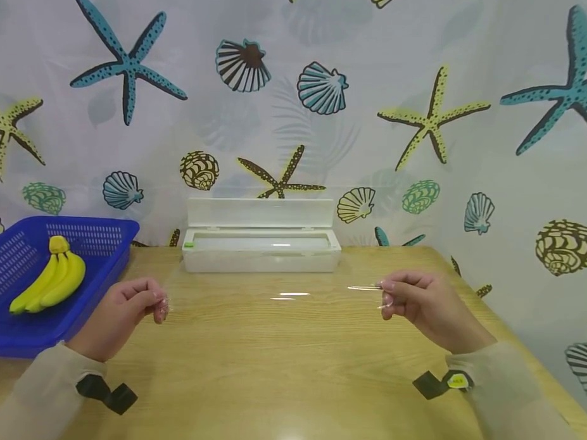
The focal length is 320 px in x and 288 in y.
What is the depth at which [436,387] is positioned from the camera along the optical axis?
0.383m

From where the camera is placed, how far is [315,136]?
64.7cm

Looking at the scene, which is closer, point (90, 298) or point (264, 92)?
point (90, 298)

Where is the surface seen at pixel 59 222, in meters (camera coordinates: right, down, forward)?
(-0.530, 0.006, 0.668)

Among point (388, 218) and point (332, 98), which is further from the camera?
point (388, 218)

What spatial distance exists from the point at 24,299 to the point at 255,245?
17.58 inches

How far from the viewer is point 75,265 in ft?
1.975

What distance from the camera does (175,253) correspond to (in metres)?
0.738

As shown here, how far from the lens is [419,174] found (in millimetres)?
740

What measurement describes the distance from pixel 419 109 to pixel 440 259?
39.8 cm

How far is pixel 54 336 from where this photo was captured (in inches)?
16.19

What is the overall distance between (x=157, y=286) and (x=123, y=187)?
0.361m

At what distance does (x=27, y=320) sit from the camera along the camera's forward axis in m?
0.502

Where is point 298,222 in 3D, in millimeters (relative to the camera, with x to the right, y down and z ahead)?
(10, 8, 742)

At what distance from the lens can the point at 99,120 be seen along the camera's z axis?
56.3 cm

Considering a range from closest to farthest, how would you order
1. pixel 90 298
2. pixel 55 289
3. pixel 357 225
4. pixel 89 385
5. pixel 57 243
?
1. pixel 89 385
2. pixel 90 298
3. pixel 55 289
4. pixel 57 243
5. pixel 357 225

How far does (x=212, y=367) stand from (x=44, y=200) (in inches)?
21.25

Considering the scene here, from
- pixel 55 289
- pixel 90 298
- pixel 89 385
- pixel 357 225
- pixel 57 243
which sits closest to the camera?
pixel 89 385

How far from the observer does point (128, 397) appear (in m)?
0.339

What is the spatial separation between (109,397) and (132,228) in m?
0.396

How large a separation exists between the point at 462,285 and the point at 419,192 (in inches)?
9.56

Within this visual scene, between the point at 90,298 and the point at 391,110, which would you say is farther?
the point at 391,110

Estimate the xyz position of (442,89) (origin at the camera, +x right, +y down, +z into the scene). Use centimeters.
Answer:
(27.8, -27.2, 63.4)
